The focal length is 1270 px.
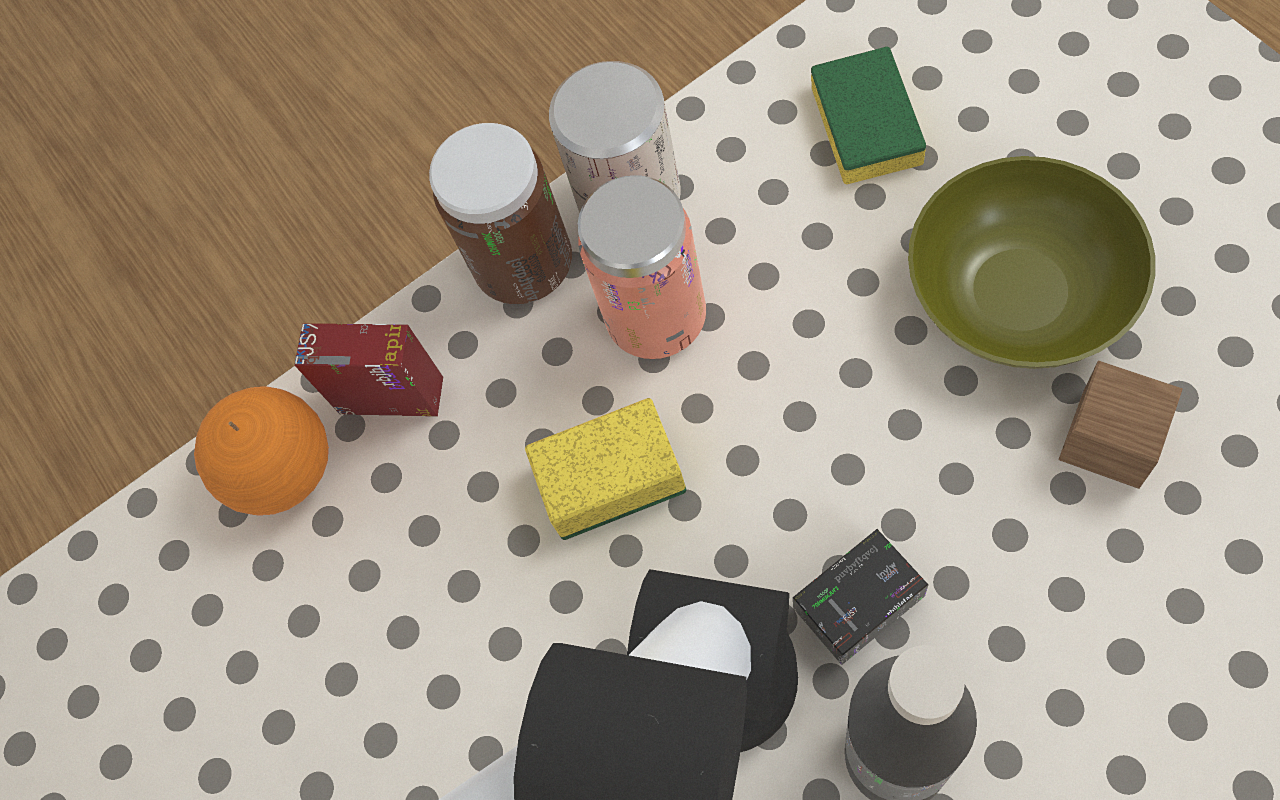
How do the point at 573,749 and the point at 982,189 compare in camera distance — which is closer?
the point at 573,749

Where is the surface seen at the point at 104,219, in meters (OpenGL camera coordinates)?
(-0.872, 0.294, -2.070)

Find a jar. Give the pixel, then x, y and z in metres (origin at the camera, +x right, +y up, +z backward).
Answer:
[501,212], at (-0.084, 0.114, -0.774)

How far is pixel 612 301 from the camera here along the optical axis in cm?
77.9

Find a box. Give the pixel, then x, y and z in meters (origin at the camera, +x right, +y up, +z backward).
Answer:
[859, 596], at (0.128, -0.115, -0.742)

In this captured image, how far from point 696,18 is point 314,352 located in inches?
56.61

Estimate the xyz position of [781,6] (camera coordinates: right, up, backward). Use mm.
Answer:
(229, 637, -2056)

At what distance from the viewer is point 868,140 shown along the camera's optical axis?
0.87 meters

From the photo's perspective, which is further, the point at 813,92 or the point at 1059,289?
the point at 813,92

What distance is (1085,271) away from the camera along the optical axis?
0.83m

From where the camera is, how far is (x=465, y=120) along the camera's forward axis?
2051 millimetres

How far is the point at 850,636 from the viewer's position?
734 mm

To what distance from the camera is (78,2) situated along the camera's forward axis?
89.11 inches

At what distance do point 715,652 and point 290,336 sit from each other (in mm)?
1496

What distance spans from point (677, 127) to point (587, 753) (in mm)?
569

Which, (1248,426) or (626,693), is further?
(1248,426)

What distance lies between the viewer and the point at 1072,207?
2.719ft

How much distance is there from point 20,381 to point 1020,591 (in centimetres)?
170.2

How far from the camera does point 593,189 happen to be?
32.68 inches
